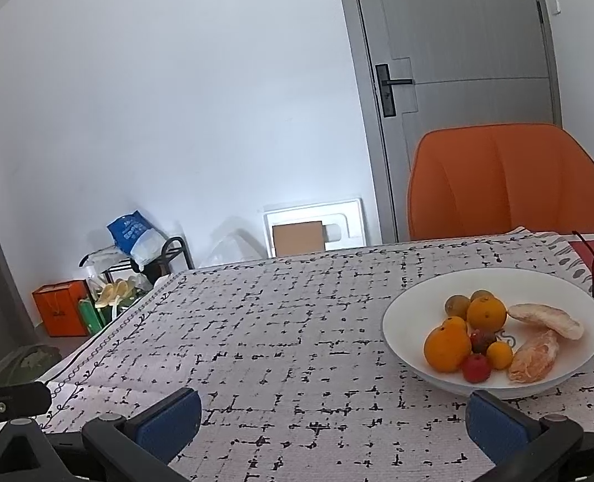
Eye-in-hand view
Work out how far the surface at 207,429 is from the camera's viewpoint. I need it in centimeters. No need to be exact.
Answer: 32cm.
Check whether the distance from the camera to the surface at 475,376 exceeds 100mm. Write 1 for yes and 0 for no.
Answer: 1
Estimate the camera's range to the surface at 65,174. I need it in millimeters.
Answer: 2179mm.
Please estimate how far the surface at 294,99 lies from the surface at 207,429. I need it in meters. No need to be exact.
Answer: 1.66m.
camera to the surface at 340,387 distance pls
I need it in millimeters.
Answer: 340mm.
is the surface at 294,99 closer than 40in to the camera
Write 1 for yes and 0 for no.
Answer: 0
